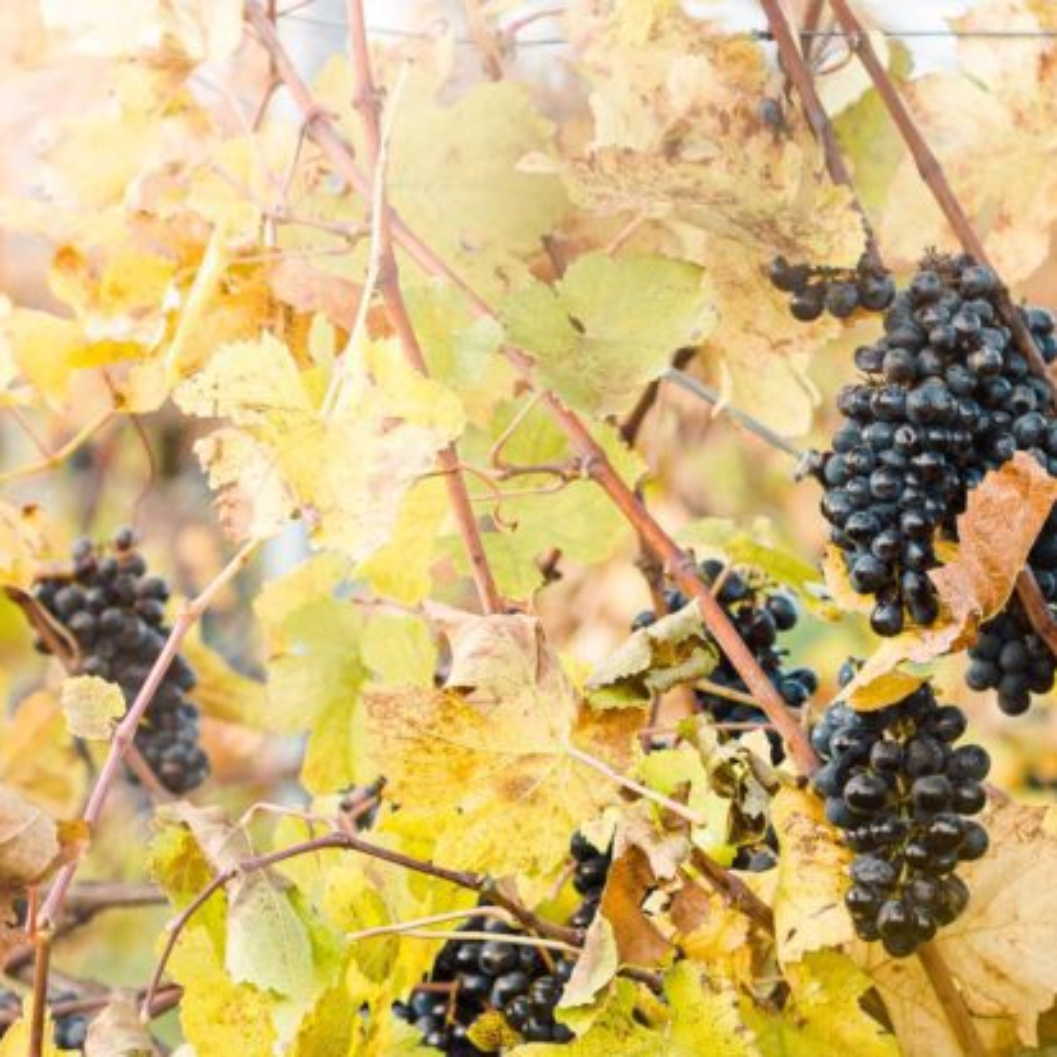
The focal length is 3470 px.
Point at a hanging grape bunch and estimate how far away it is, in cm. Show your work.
Location: (948, 449)
Opposite edges: (927, 259), (999, 705)
Apparent size = √((999 - 927)² + (705 - 259)²) = 452 px
Physical size ≈ 14.3 cm
Depth = focal length × physical size / apparent size = 3470 × 14.3 / 452 = 109.8 cm
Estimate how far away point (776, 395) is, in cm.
130.4
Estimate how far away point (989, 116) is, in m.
1.274
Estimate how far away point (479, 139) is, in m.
1.254
